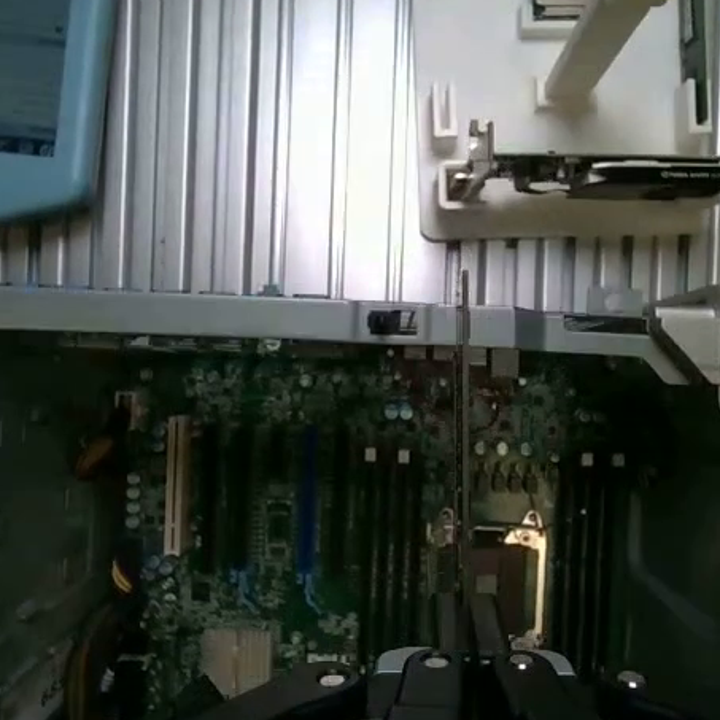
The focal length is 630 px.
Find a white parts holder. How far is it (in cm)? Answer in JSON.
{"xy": [587, 85], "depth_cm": 39.0}
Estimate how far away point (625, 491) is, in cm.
41.1
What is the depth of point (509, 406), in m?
0.41
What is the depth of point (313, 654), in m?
0.40
